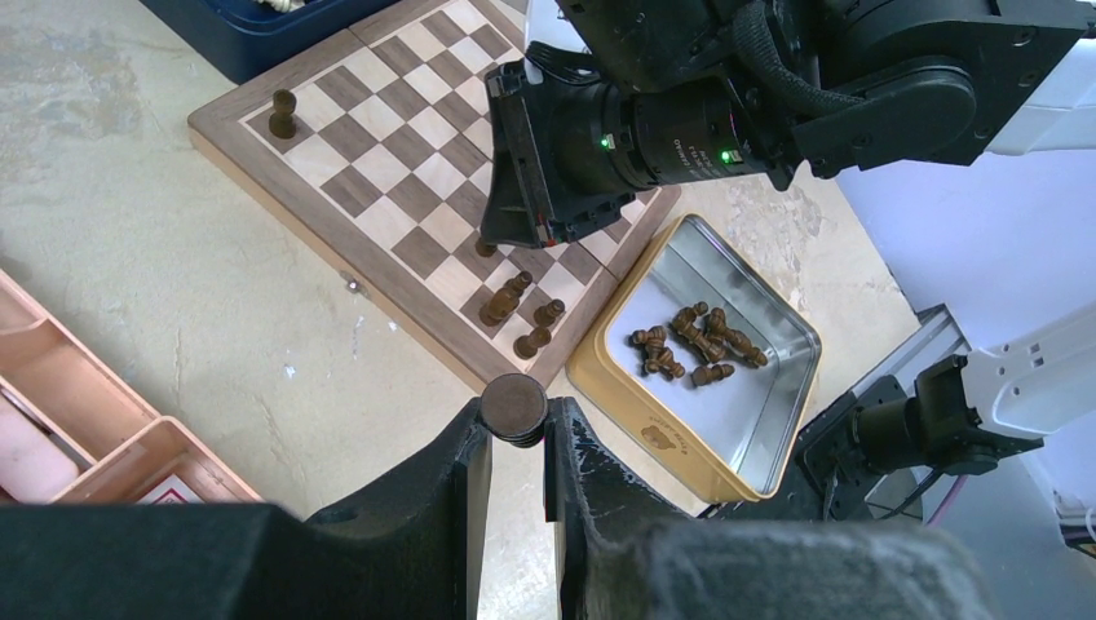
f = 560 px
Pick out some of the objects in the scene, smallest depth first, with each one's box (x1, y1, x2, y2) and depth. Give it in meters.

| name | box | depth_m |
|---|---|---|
| dark blue plastic container | [141, 0, 397, 84] | 0.353 |
| wooden chessboard | [189, 0, 680, 389] | 0.394 |

